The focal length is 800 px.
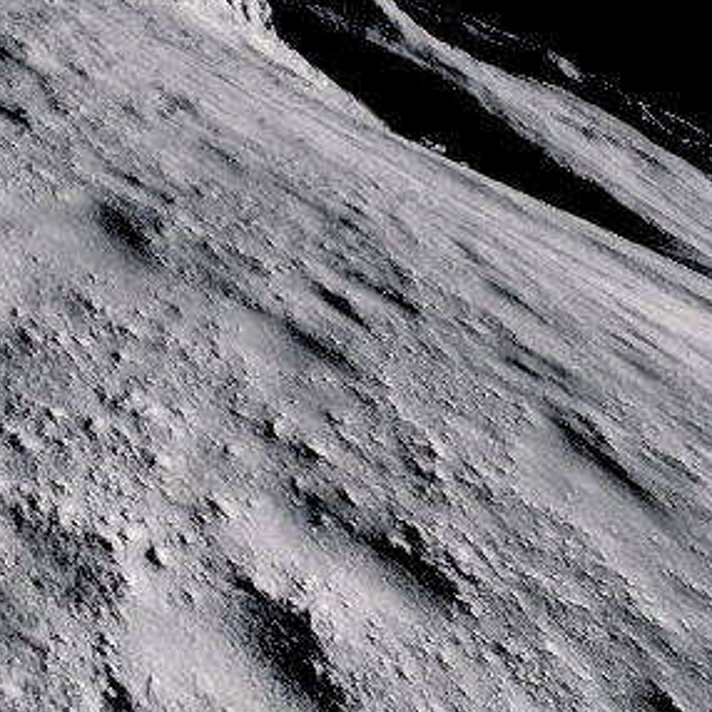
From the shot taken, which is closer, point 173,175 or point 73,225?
point 73,225

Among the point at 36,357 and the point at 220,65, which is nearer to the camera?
the point at 36,357

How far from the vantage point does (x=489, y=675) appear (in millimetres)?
3524

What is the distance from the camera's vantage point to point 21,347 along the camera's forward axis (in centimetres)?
393

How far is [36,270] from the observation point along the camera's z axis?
4.72m

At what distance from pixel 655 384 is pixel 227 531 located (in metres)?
7.45

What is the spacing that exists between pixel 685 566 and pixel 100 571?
407 cm

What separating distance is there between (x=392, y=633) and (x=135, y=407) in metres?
1.64

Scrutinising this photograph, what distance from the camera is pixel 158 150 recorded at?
334 inches

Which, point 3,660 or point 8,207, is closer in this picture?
point 3,660

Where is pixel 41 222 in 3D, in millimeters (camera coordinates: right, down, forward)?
(-2225, -946, 5368)

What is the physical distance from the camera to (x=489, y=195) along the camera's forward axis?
5017 cm

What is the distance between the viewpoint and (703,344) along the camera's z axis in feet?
53.1

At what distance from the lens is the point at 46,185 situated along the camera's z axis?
19.8 ft

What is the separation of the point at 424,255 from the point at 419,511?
6.13 m

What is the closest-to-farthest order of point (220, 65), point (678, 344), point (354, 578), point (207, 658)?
point (207, 658), point (354, 578), point (678, 344), point (220, 65)

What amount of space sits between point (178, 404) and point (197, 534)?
1.00m

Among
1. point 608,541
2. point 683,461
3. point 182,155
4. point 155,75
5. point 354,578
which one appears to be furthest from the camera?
point 155,75

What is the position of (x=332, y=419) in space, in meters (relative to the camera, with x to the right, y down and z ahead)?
(-0.16, 0.37, 4.91)

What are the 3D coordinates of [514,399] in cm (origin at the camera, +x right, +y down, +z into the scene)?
(129, 34, 684)

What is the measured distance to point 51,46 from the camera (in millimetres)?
10670

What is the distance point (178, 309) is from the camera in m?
5.21

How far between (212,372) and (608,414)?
4403mm
